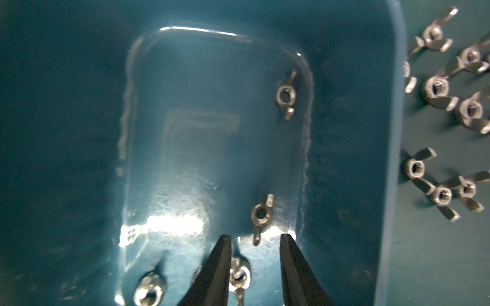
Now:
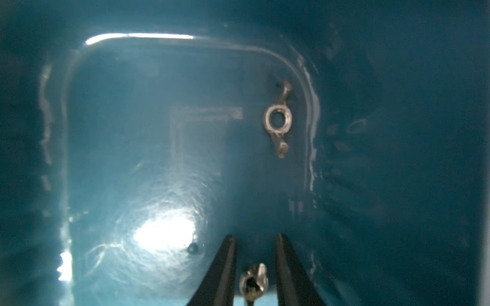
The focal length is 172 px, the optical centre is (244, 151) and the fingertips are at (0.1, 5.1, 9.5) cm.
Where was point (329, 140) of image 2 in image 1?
[319, 114]
